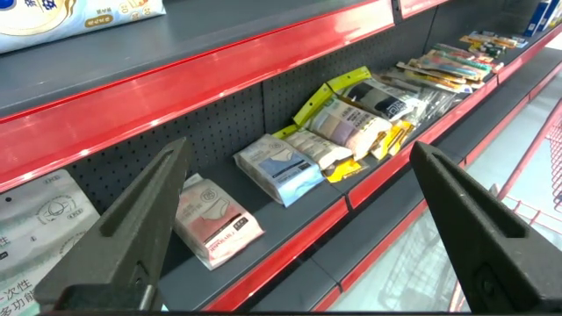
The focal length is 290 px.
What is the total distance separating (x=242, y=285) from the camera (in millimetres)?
546

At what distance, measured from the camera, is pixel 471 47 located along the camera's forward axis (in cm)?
123.2

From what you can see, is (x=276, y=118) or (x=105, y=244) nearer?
(x=105, y=244)

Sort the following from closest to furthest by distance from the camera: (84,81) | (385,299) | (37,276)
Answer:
(84,81) → (37,276) → (385,299)

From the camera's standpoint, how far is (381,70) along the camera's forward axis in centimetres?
101.9

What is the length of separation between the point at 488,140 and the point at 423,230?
0.666 metres

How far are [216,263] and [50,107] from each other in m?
0.408

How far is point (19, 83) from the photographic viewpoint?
0.209m

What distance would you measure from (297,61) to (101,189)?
1.823 ft

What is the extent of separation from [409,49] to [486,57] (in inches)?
13.70

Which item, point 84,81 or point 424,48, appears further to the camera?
point 424,48

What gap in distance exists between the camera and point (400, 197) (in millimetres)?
1138

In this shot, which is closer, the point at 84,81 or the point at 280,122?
the point at 84,81

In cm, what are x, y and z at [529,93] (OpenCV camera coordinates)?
(148.4, -41.6, 167.6)

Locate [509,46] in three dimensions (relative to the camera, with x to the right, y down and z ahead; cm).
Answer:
(100.6, -51.0, 123.1)

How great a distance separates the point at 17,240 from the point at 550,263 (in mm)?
630

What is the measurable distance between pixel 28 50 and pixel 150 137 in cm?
39.8

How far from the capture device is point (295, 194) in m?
0.651

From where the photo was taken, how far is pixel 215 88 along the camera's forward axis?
26.2 centimetres

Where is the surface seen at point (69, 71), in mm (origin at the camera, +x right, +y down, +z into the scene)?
(-156, -70, 218)

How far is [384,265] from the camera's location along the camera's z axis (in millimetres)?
1078

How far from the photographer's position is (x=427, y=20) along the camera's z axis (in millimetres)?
1103

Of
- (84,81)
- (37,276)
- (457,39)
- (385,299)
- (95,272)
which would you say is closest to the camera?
(95,272)
